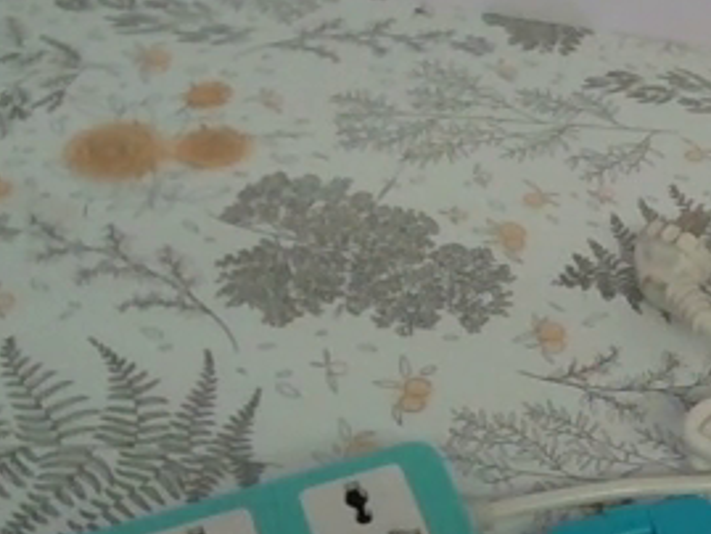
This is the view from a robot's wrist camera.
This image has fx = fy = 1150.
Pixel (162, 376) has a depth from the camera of forty-six centimetres.
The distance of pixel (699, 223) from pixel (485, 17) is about eighteen centimetres.
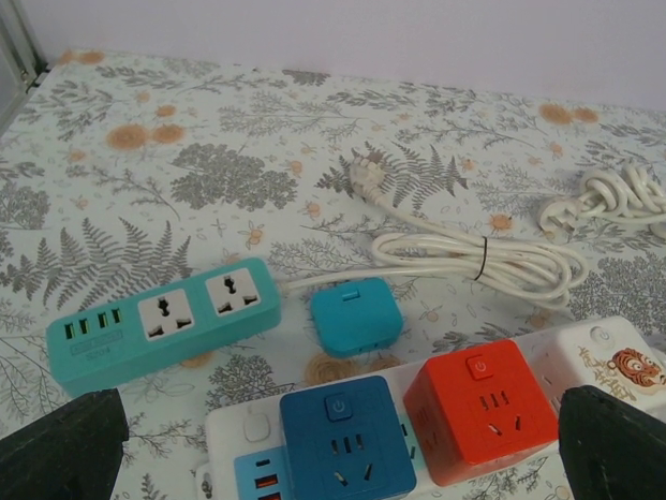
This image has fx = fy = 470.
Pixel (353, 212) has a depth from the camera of forty-four centimetres.
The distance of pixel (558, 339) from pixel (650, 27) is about forty-three centimetres.
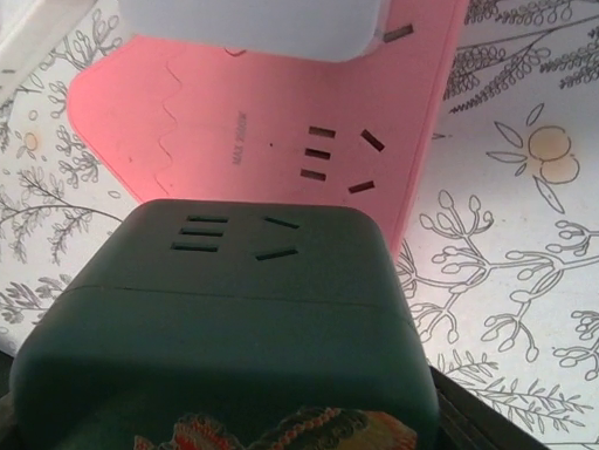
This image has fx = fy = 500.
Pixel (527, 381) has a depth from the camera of eighteen centimetres.
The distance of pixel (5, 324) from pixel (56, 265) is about seven centimetres.
